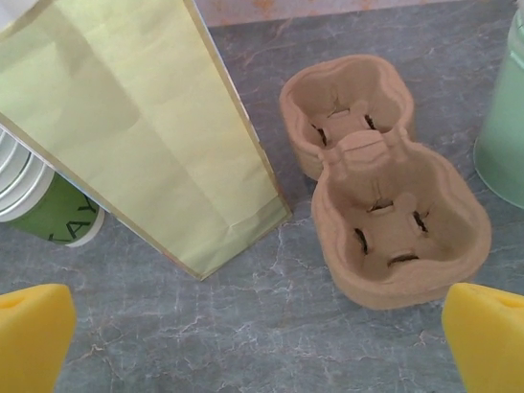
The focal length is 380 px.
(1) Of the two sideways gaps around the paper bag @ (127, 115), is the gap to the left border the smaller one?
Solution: yes
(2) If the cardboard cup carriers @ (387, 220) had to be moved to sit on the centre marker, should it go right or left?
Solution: left
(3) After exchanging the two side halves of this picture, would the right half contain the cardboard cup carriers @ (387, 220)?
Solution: no
